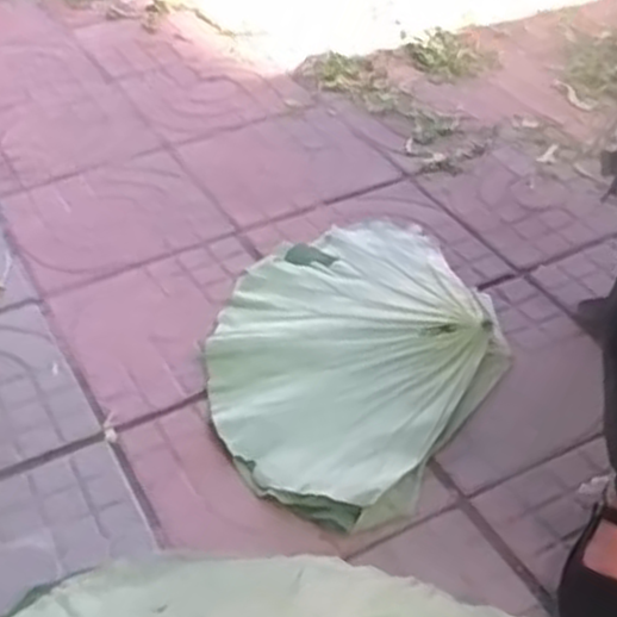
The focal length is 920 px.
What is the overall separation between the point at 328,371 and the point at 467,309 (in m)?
0.19

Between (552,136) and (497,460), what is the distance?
29.95 inches

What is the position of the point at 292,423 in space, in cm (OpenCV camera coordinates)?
(-1.9, 13.7, 109.3)

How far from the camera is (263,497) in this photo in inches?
40.11

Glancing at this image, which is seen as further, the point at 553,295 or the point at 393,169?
the point at 393,169

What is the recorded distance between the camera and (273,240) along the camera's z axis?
4.737ft

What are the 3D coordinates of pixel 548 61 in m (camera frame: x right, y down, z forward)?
(0.474, -0.486, 1.830)

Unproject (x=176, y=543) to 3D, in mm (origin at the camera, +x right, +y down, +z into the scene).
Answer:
(-143, 257, 997)

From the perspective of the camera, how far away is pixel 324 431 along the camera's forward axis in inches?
42.20

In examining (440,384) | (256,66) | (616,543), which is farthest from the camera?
(256,66)

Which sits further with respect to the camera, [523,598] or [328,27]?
[328,27]

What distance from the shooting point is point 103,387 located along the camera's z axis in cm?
118.4

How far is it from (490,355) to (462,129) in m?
0.62

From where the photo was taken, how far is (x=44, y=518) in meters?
1.03

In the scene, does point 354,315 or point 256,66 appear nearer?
point 354,315

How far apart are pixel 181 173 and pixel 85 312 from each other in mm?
377

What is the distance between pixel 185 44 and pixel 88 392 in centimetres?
102.7

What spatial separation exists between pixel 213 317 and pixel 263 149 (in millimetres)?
462

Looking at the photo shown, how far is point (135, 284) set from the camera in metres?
1.36

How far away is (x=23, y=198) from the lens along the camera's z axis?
1.56 meters

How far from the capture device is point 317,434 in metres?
1.07

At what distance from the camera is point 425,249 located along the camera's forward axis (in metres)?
1.35

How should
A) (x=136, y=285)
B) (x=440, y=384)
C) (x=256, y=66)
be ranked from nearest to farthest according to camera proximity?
(x=440, y=384) → (x=136, y=285) → (x=256, y=66)
